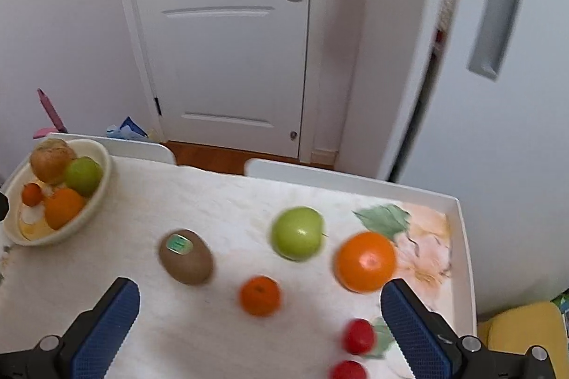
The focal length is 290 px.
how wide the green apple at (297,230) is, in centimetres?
4.9 centimetres.
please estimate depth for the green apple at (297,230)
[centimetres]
26.6 centimetres.
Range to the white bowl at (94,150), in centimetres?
38.4 centimetres.
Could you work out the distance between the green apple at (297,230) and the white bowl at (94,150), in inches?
12.9 inches.
